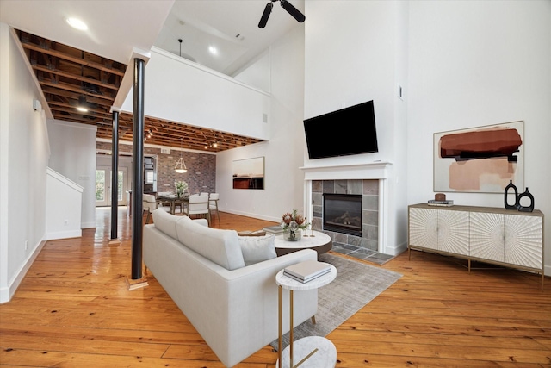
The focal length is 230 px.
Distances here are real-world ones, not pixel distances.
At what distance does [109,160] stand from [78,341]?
998cm

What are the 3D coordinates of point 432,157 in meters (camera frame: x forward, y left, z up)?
(3.75, -2.60, 0.44)

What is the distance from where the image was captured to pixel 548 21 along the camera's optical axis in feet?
9.16

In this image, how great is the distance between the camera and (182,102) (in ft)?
16.4

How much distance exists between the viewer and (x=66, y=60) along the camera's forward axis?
2998 mm

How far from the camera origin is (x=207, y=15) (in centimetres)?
565

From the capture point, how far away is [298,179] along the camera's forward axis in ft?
20.0

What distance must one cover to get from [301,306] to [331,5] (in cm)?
525

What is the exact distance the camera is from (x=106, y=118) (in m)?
5.07

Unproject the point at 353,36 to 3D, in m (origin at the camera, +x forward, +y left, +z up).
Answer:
(4.09, -1.41, 2.66)

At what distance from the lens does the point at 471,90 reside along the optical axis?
3361 millimetres

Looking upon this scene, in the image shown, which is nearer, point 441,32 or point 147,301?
point 147,301

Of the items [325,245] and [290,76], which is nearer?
[325,245]

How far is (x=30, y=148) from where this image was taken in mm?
3004

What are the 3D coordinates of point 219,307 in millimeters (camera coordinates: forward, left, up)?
(1340, 333, -727)

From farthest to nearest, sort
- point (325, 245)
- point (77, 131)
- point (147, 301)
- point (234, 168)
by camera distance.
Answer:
1. point (234, 168)
2. point (77, 131)
3. point (325, 245)
4. point (147, 301)

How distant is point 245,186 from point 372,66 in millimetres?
5365

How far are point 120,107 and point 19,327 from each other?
3.52 meters

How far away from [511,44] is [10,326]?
6.17 metres

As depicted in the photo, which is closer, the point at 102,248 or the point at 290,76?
the point at 102,248

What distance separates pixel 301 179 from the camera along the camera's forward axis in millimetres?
6016

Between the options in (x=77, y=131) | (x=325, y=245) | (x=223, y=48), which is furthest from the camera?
(x=223, y=48)

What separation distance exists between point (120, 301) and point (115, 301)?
1.9 inches
